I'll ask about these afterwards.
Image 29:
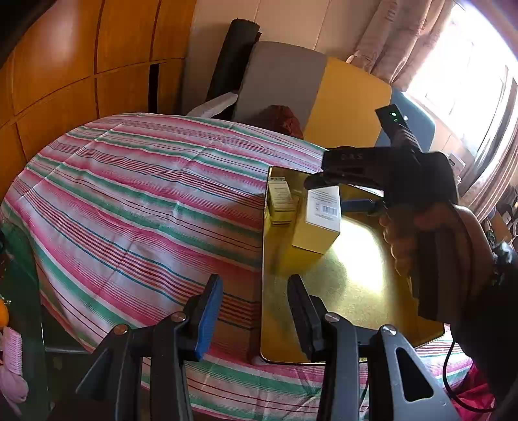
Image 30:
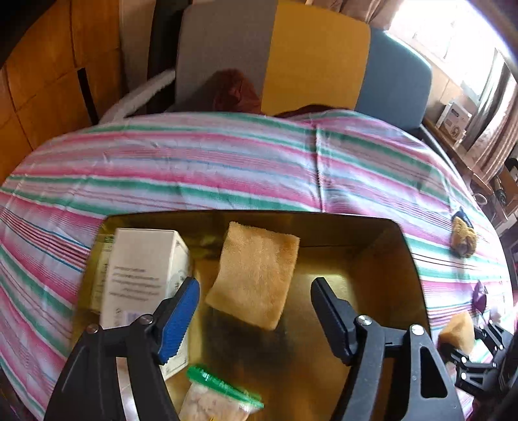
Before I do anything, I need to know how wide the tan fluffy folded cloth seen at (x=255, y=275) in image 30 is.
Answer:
0.052 meters
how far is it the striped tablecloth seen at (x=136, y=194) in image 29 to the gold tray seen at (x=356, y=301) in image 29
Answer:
0.363 meters
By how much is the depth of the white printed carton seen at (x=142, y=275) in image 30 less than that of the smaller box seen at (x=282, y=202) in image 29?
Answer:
0.166 meters
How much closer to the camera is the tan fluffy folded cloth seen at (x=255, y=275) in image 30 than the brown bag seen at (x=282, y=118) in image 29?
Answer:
0.681 meters
